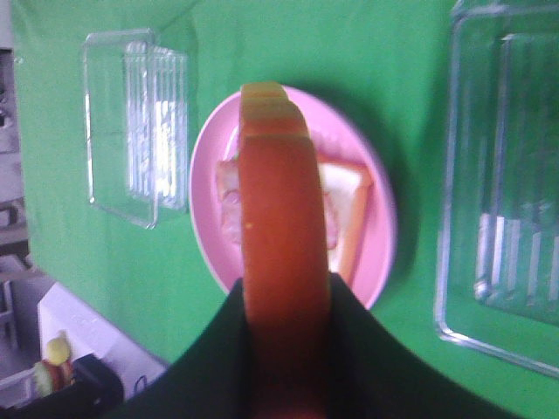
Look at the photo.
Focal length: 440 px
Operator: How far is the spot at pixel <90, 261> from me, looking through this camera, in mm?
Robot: Approximately 651 millimeters.
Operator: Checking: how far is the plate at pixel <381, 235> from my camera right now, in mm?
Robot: Approximately 320 millimeters.
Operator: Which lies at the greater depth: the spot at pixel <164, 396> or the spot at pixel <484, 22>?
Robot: The spot at pixel <484, 22>.
